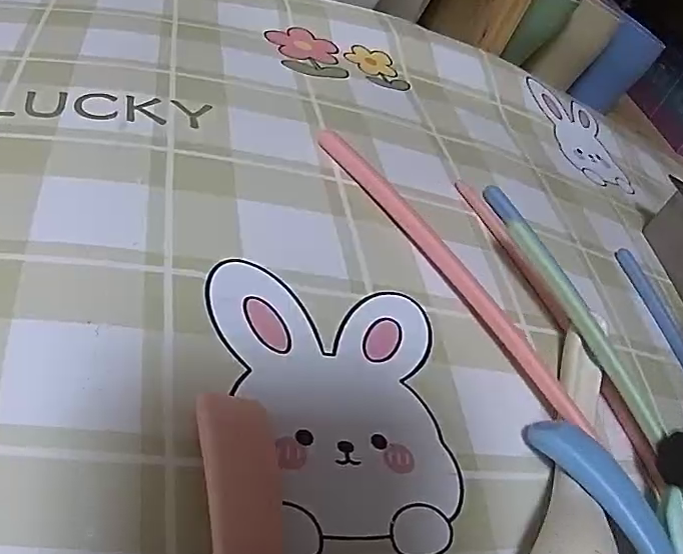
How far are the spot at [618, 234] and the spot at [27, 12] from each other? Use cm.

32.9 centimeters

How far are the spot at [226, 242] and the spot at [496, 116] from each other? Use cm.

22.8 centimeters

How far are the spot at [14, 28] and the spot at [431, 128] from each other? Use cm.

20.7 centimeters

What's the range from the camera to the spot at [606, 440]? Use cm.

20.2 centimeters

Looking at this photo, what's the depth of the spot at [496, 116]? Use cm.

35.7 centimeters

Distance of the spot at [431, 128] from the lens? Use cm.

30.8 centimeters

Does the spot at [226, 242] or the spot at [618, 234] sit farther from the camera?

the spot at [618, 234]

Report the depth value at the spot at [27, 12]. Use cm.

26.1 centimeters

